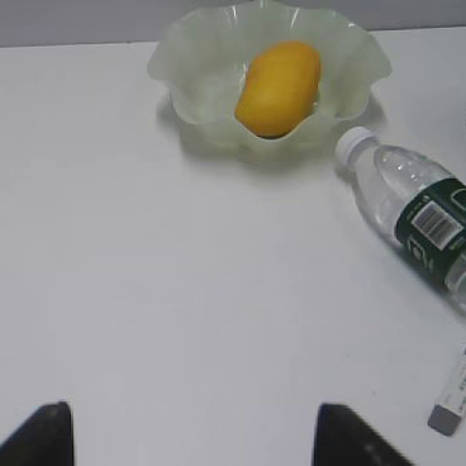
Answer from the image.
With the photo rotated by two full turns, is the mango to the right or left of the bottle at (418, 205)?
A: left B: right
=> A
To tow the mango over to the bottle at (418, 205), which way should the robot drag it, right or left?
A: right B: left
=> A
